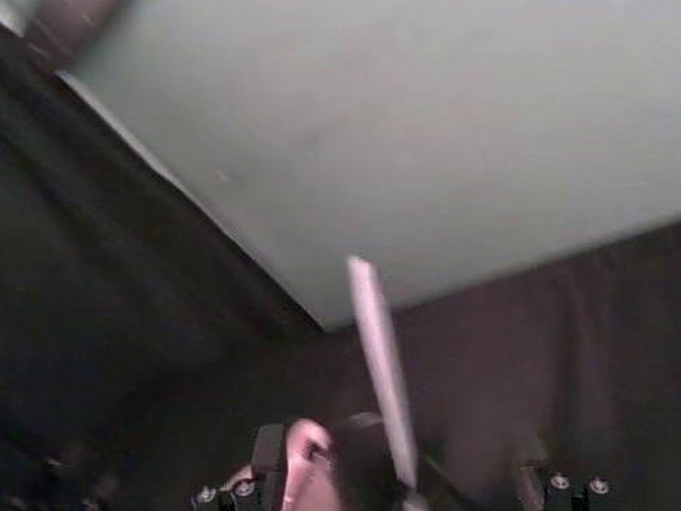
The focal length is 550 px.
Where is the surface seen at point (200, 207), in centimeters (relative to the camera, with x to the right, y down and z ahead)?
(-26.5, -9.1, 104.7)

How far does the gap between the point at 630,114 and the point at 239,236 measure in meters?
0.707

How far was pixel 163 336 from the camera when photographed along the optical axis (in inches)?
40.65

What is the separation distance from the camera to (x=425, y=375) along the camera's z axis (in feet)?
1.556

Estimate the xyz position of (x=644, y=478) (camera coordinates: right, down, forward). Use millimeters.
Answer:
(167, 123, 298)

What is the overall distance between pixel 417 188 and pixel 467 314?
0.393 metres

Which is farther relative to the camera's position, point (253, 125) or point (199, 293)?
point (199, 293)

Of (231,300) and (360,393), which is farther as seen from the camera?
(231,300)

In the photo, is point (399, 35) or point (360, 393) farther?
point (399, 35)

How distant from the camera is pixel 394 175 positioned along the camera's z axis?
85.0 centimetres

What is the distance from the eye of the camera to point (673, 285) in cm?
36.3

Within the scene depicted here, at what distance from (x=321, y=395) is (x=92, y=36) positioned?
0.671 meters

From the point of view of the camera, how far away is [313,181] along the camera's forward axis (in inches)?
36.03

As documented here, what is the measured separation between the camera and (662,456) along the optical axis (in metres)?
0.299

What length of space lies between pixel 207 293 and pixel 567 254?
770 millimetres

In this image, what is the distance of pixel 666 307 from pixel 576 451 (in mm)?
114

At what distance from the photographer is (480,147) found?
0.766 m

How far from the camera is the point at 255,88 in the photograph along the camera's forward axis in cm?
83.4

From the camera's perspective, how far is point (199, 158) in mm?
976

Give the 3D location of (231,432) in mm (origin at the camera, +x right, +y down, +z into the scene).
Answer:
(-125, 204, 640)

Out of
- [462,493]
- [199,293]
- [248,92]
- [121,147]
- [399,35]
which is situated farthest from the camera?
[199,293]

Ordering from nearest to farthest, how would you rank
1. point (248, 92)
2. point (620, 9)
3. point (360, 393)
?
point (360, 393), point (620, 9), point (248, 92)

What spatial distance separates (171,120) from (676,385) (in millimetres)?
848
